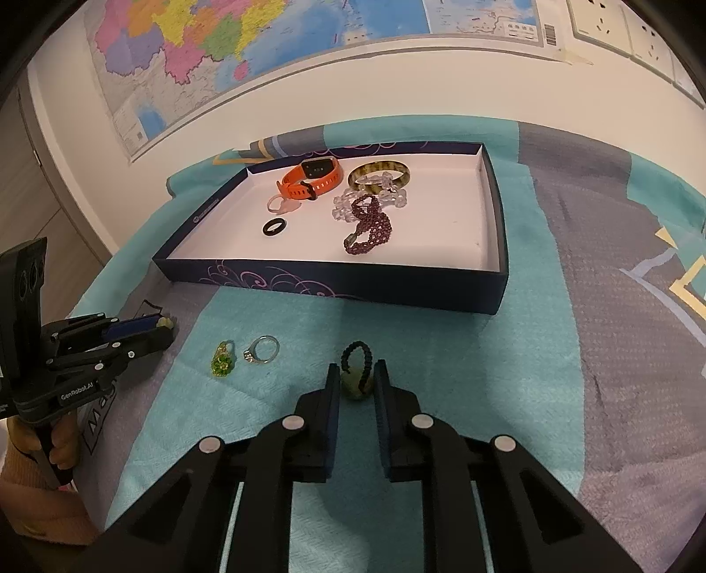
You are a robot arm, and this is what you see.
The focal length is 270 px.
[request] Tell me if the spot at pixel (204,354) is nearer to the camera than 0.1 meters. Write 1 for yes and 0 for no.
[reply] 0
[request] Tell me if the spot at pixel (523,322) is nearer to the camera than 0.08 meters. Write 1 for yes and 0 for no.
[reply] 0
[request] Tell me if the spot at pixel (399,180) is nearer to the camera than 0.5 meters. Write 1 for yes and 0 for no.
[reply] 1
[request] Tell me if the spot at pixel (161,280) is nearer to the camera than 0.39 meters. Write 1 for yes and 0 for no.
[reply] 1
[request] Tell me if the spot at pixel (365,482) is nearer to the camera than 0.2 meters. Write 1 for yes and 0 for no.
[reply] 1
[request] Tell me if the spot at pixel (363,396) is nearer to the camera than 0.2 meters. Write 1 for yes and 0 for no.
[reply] 1
